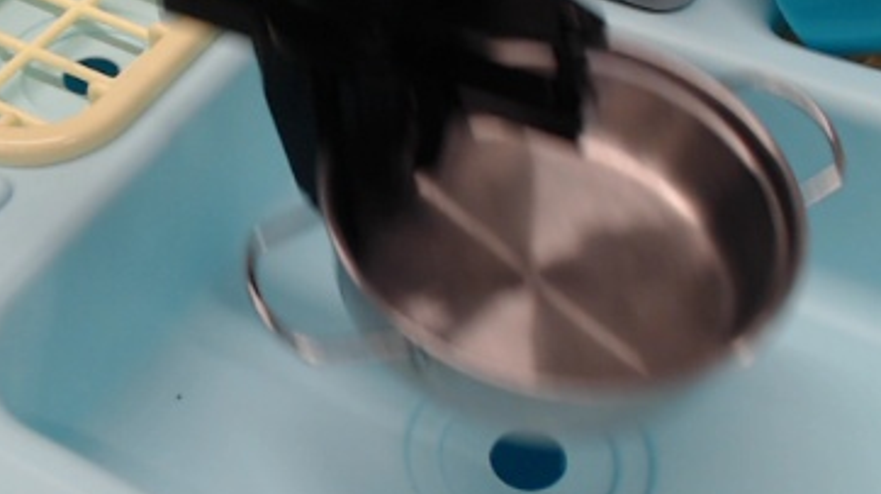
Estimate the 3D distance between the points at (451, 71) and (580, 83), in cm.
2.7
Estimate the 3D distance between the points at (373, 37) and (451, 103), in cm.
2.2
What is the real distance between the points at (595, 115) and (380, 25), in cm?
4.9
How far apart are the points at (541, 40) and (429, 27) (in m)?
0.022
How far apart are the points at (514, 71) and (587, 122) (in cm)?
1.8
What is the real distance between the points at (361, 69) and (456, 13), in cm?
3.4
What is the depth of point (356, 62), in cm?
30.9
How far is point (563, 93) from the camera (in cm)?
28.7
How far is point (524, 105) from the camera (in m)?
0.292
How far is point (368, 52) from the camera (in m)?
0.305
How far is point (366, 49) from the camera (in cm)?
30.5
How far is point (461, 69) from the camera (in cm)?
29.8
